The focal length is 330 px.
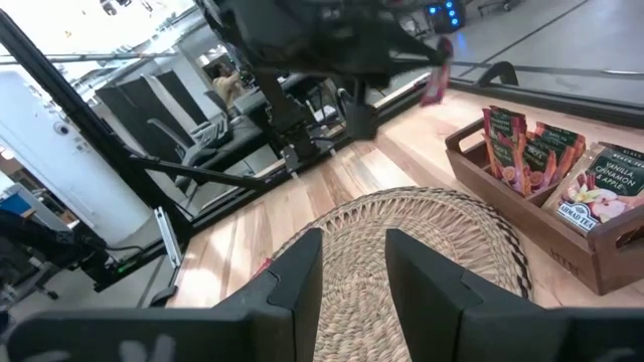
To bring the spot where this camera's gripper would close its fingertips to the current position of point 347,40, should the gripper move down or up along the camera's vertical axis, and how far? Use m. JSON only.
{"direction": "up", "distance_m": 0.140}

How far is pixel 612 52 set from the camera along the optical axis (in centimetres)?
205.5

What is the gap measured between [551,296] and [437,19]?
451.0cm

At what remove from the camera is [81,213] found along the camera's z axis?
360.9 cm

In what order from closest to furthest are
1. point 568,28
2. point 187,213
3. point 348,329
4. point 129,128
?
1. point 348,329
2. point 187,213
3. point 568,28
4. point 129,128

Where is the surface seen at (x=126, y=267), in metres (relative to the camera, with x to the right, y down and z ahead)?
(-0.488, 0.214, 0.808)

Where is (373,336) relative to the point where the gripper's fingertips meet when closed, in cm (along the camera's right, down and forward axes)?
(3.9, 13.2, 21.0)

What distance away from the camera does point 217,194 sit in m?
0.858

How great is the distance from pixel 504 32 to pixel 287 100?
3503 millimetres

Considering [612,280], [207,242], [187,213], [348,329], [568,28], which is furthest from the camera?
[568,28]

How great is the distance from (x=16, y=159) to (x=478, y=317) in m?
4.581

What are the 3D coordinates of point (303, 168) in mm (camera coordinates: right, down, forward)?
(-45, -32, 768)

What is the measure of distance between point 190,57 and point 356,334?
4372 mm

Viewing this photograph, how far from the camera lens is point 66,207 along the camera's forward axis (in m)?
3.610

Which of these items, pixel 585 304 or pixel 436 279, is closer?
pixel 436 279

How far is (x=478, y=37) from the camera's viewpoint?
11.817 feet

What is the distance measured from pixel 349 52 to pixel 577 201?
22.9cm

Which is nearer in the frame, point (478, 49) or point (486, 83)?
point (486, 83)

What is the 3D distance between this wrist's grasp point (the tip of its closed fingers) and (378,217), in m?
0.376

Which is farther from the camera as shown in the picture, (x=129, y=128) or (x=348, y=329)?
(x=129, y=128)

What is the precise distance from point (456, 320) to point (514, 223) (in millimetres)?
332

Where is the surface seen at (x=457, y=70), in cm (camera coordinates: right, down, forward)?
(130.0, -107.5, 314.7)

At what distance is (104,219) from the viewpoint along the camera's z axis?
3.717m

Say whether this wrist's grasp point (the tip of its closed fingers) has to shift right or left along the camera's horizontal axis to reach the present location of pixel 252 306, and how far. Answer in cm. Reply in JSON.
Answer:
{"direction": "left", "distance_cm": 2.3}

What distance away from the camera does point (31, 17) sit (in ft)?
10.994

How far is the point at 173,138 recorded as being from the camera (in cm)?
322.7

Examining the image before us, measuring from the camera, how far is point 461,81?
0.705 metres
